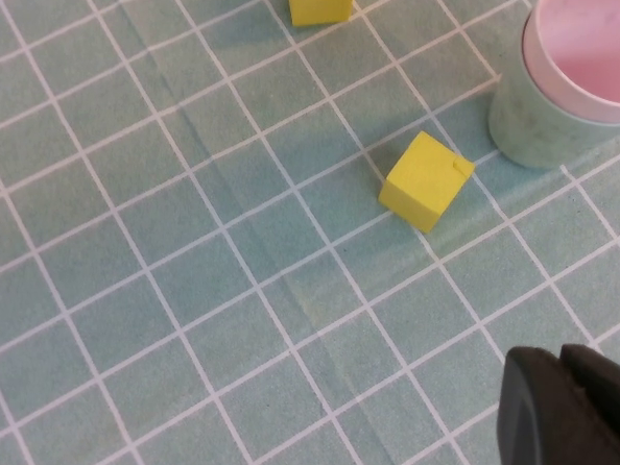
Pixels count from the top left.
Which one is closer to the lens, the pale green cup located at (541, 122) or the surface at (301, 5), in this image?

the pale green cup located at (541, 122)

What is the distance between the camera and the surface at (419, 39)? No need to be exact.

roughly 40 cm

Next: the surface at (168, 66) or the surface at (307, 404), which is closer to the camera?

the surface at (307, 404)

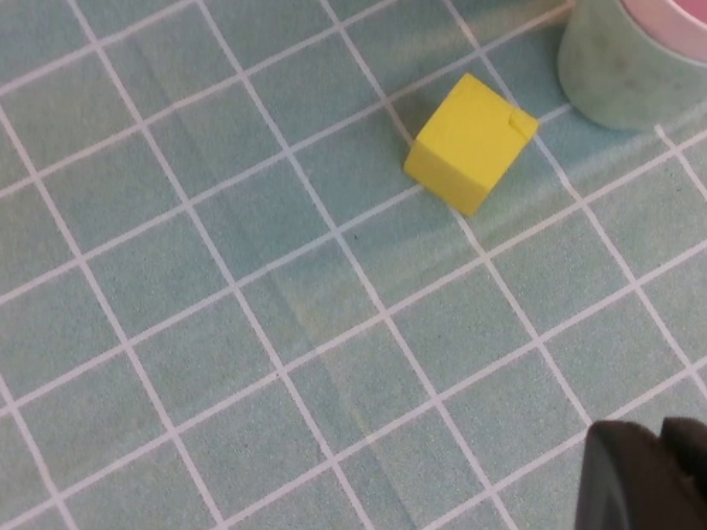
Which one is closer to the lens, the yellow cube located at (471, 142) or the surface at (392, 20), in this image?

the yellow cube located at (471, 142)

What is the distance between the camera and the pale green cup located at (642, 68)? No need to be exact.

roughly 31 cm

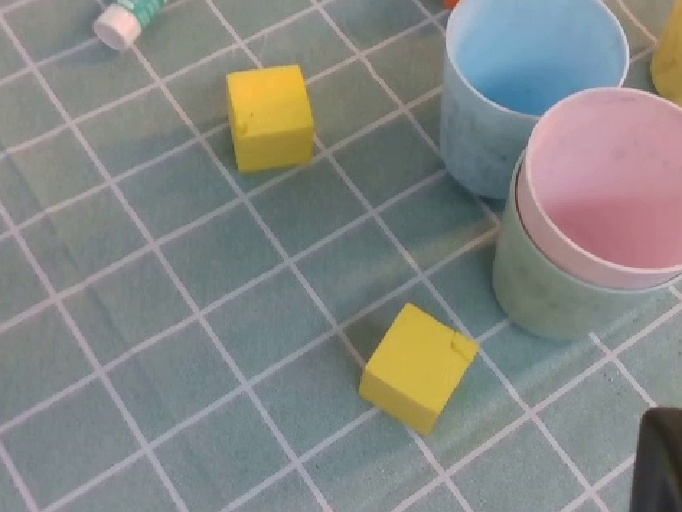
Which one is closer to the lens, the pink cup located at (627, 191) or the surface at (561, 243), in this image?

the surface at (561, 243)

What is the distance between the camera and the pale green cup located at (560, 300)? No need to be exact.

roughly 34 cm

